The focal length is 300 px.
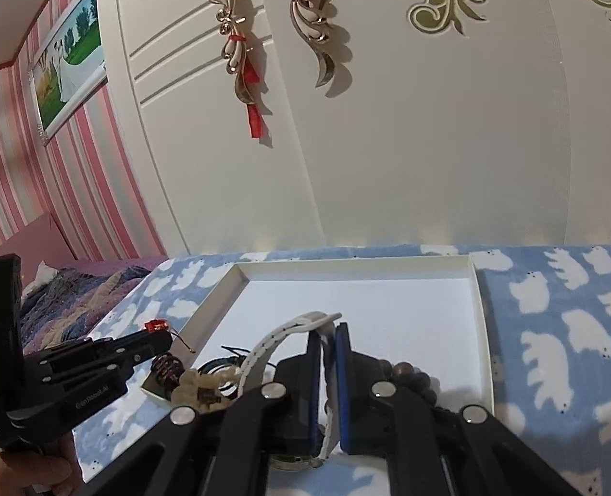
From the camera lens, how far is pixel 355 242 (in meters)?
0.459

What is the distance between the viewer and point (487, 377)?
185 millimetres

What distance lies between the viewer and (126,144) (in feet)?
1.724

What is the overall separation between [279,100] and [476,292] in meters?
0.360

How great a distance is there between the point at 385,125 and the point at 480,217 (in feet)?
0.622

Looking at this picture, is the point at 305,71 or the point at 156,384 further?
the point at 305,71

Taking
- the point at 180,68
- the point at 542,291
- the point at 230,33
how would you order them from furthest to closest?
the point at 180,68, the point at 230,33, the point at 542,291

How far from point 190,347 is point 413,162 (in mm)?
375

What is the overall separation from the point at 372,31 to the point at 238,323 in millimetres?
416

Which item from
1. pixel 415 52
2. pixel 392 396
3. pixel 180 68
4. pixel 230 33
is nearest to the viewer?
pixel 392 396

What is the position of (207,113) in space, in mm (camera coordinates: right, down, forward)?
(-163, -221, 433)

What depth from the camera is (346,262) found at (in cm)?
37.5

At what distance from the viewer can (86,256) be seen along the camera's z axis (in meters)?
2.007

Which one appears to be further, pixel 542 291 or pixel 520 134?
pixel 520 134

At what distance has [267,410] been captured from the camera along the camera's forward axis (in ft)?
0.229

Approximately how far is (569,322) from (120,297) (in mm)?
1243

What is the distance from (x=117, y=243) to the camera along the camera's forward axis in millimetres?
1731

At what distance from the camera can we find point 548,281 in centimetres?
26.7

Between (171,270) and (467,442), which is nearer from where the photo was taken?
(467,442)

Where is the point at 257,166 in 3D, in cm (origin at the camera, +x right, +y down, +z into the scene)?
(-7.7, -13.0, 45.5)

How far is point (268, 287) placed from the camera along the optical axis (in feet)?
1.378

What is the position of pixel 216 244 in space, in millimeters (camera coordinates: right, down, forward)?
(-178, -7, 571)

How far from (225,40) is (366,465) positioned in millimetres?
541
